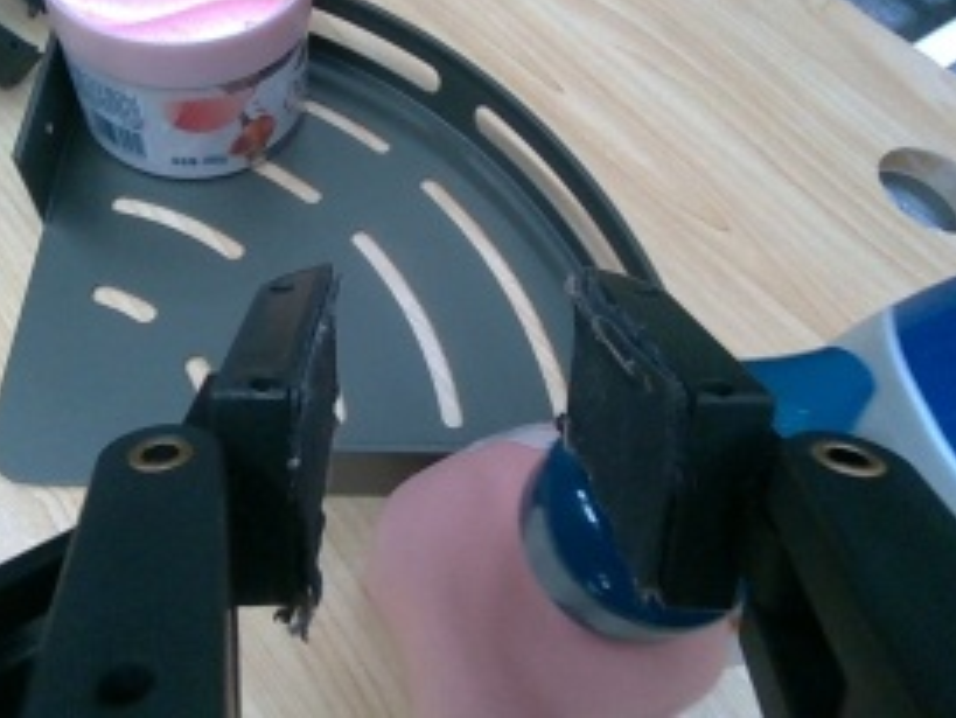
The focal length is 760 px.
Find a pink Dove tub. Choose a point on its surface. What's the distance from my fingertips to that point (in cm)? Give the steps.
Where the fingertips would meet: pixel (440, 340), depth ≈ 11.2 cm
Pink Dove tub: pixel (173, 22), depth ≈ 25.0 cm
Ahead = object depth − fingertip depth = 25.0 − 11.2 = 13.8 cm
Right of the fingertips ≈ -7.7 cm
Down from the fingertips ≈ -9.7 cm
Total distance = √(ahead² + right² + down²) = √(13.8² + (-7.7)² + (-9.7)²) = 18.5 cm
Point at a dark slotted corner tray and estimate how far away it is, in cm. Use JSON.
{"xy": [169, 387], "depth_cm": 25.9}
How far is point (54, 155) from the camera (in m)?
0.294
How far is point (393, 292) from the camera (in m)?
0.288
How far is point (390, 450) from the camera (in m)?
0.216
